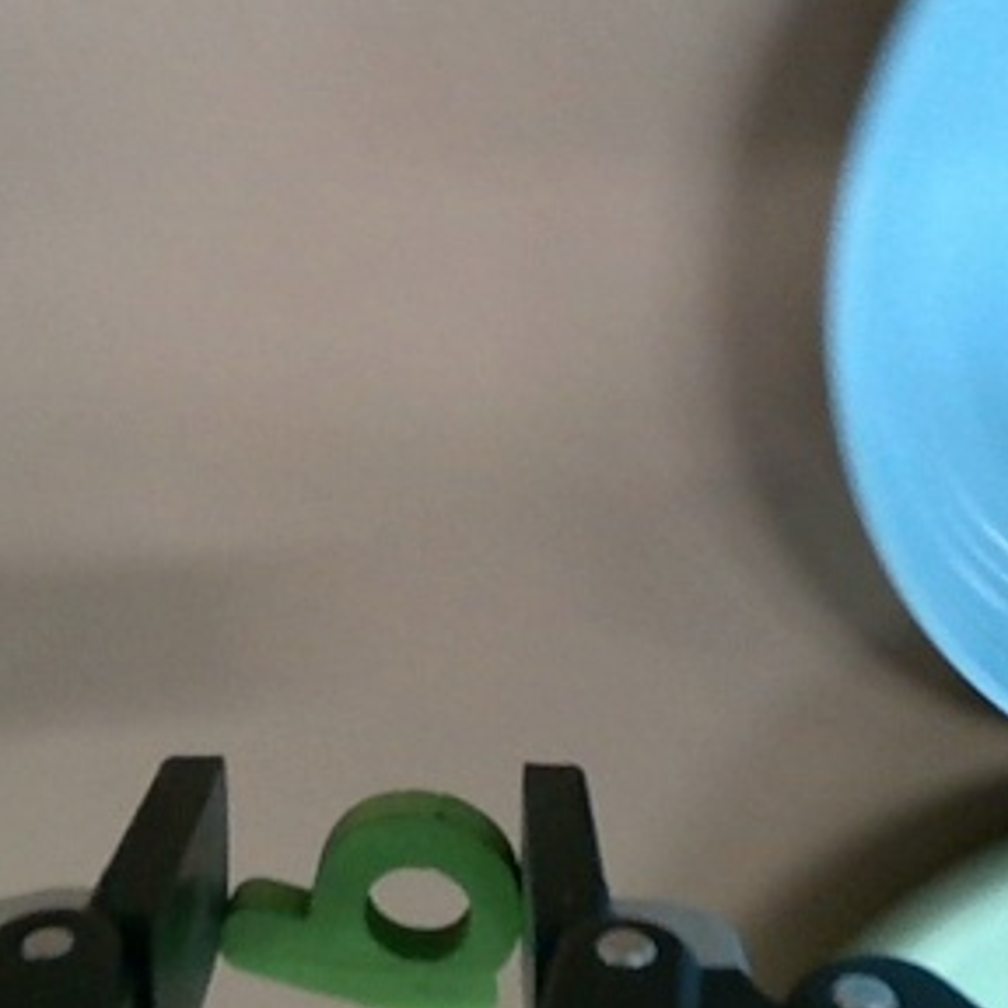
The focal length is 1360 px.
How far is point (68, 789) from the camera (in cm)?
24.7
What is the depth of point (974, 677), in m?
0.22
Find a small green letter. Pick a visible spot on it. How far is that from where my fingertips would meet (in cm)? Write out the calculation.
Where the fingertips would meet: pixel (370, 877), depth ≈ 16.4 cm
Small green letter: pixel (327, 939), depth ≈ 15.0 cm
Forward = object depth - fingertip depth = 15.0 - 16.4 = -1.4 cm
Right of the fingertips ≈ -0.4 cm
Down from the fingertips ≈ 0.1 cm
Straight-line distance = √(forward² + right² + down²) = √((-1.4)² + (-0.4)² + 0.1²) = 1.5 cm
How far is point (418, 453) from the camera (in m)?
0.23
